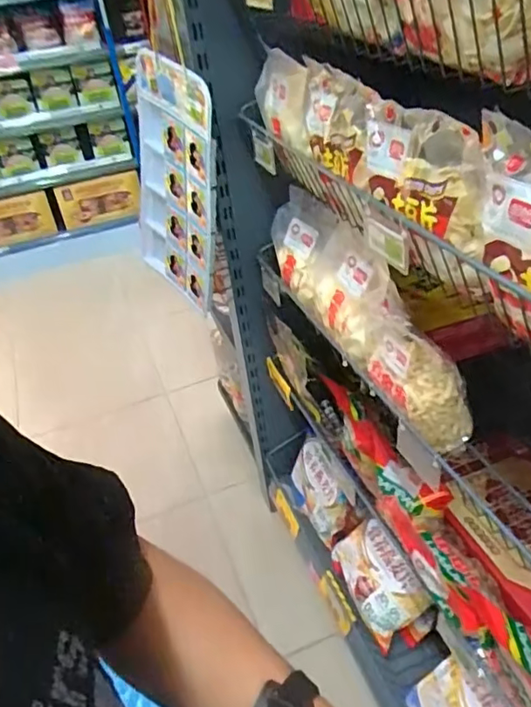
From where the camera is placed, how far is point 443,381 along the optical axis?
2.743ft

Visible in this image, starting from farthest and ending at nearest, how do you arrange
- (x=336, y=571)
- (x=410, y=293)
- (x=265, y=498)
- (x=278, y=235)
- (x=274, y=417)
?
(x=265, y=498), (x=274, y=417), (x=336, y=571), (x=278, y=235), (x=410, y=293)

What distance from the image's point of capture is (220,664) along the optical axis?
39.9cm

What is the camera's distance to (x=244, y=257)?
1.375 metres

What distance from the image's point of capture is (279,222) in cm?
126.8

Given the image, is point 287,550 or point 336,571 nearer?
point 336,571

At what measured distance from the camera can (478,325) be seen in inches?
41.33

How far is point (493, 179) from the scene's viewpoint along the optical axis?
1.771ft

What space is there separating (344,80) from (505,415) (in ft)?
2.386

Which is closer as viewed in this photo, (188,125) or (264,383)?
(188,125)

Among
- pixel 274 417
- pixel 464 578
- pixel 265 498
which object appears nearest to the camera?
pixel 464 578

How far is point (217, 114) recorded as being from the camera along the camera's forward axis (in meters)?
1.361

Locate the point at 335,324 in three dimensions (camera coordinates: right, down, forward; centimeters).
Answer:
(12.6, -5.3, 102.2)

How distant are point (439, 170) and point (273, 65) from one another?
0.515 metres

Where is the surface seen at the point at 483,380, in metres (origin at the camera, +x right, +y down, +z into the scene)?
(0.435, 0.053, 1.135)

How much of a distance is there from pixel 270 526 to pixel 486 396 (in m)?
0.911

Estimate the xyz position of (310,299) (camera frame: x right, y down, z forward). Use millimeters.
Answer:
(93, -111, 1176)

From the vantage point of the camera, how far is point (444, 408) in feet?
2.731

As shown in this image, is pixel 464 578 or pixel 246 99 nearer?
pixel 464 578

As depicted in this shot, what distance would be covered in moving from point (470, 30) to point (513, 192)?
166 millimetres

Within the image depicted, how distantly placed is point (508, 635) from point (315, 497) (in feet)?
2.708

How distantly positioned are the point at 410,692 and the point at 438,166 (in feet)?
3.373

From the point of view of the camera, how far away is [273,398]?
63.36 inches
